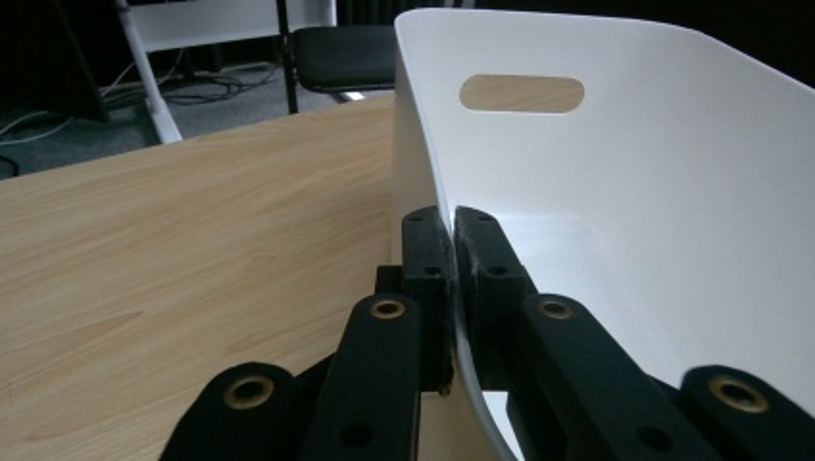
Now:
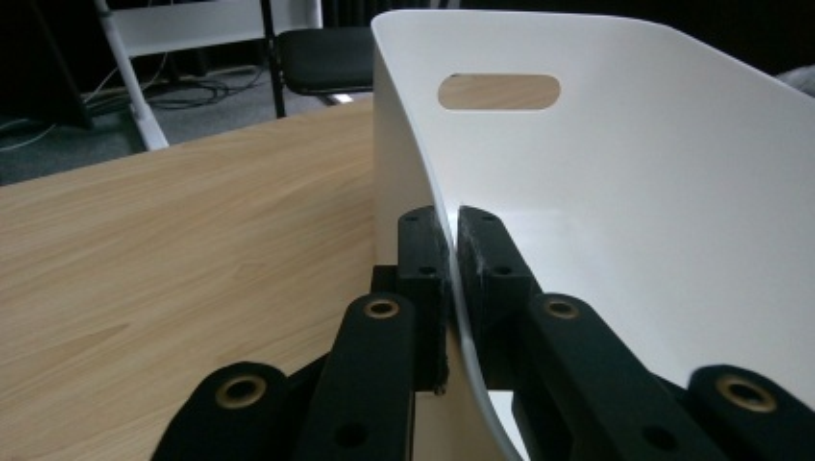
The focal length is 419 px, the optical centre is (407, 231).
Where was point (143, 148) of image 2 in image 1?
[157, 142]
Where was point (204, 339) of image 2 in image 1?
[215, 328]
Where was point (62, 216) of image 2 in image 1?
[80, 205]
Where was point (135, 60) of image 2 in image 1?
[152, 55]
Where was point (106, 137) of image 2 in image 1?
[122, 130]
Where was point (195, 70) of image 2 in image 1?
[209, 66]
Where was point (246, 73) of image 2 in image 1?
[260, 70]
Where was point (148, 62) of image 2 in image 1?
[164, 57]
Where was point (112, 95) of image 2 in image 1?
[128, 89]
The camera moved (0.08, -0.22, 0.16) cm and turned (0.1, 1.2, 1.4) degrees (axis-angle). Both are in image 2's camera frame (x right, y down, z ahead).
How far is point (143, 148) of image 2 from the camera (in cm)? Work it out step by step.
Match in image 1: (157, 142)
Lens distortion: small
With the camera's turn undone = (157, 142) rotated by (-0.1, -1.2, -1.4) degrees = (143, 148)
Disparity in x = 143 - 143 = 0 px, too small to triangulate
Depth by eye ~ 149.0 cm
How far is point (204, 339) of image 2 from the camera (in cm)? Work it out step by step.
Match in image 1: (215, 328)
Lens distortion: small
With the camera's turn undone = (215, 328) rotated by (-0.1, -1.2, -1.4) degrees = (207, 335)
Disparity in y = 335 - 339 = -4 px, too small to triangulate
Depth by eye ~ 23.8 cm
